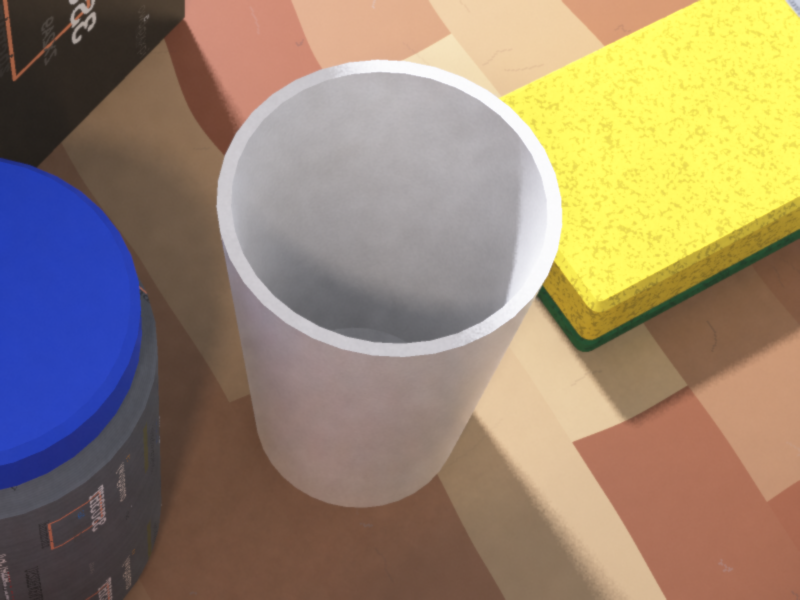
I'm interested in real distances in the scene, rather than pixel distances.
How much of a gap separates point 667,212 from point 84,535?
0.586 feet

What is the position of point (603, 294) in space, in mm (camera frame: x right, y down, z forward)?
(50, -1, 538)

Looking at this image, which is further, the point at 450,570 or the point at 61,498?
the point at 450,570

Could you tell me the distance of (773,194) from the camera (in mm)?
557

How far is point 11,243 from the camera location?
438mm

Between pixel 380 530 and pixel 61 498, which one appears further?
pixel 380 530

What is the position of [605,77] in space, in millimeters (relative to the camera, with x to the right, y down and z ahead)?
(54, -58, 570)

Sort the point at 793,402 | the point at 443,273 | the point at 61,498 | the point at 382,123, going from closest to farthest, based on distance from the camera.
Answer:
the point at 61,498 → the point at 382,123 → the point at 443,273 → the point at 793,402

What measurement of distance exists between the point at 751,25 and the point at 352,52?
108mm

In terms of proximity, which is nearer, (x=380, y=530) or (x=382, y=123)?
(x=382, y=123)

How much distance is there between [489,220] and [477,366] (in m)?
0.045

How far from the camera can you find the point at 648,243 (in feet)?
1.792

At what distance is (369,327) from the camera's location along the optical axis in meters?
0.551

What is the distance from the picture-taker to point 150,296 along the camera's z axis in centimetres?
55.5

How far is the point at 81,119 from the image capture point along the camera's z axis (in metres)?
0.576

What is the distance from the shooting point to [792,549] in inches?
21.11

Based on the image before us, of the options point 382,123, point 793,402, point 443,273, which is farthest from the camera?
point 793,402

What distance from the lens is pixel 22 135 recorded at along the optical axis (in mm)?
550

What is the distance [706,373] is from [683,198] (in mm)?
45

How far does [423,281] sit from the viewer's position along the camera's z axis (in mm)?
528

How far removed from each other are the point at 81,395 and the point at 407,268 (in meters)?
0.125

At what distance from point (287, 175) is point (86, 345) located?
0.078m

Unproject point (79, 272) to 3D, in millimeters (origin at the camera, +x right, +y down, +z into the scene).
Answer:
(-64, -6, 436)
